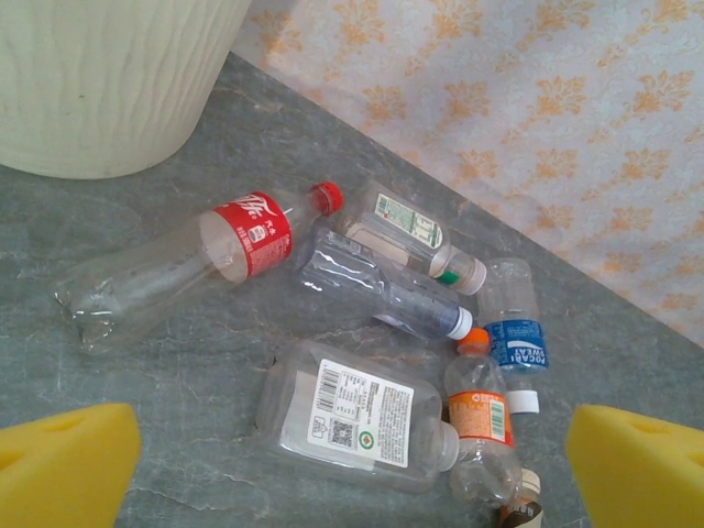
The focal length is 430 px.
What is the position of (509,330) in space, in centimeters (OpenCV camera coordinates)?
(16.3, 6.6, 43.2)

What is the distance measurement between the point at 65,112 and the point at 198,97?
0.102 meters

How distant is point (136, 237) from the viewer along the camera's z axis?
0.340m

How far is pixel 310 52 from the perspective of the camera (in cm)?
47.5

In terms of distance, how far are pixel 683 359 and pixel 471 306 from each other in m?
0.458

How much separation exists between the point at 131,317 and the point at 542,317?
0.475 metres

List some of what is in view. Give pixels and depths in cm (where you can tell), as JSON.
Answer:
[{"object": "blue-label bottle", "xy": [516, 347], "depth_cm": 42.3}, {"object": "red-label bottle", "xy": [199, 259], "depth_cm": 31.6}, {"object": "clear bottle", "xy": [380, 288]}, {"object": "white-label bottle", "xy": [352, 413], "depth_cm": 31.5}, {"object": "orange-cap bottle", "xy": [479, 413], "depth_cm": 37.2}]

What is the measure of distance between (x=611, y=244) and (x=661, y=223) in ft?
0.220

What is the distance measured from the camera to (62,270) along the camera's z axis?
0.305 metres

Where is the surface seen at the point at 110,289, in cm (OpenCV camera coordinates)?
(-17.1, 1.8, 31.2)

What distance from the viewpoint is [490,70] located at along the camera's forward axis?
1.478 ft

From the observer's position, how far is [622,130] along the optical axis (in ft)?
1.548

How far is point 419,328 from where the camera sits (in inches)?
16.11

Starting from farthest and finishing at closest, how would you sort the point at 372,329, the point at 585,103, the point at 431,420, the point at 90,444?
the point at 585,103 > the point at 372,329 > the point at 431,420 > the point at 90,444

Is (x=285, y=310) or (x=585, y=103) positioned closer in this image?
(x=285, y=310)

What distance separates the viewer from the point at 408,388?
0.345 meters

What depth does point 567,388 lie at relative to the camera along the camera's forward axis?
52.0 cm

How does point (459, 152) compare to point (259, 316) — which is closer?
point (259, 316)
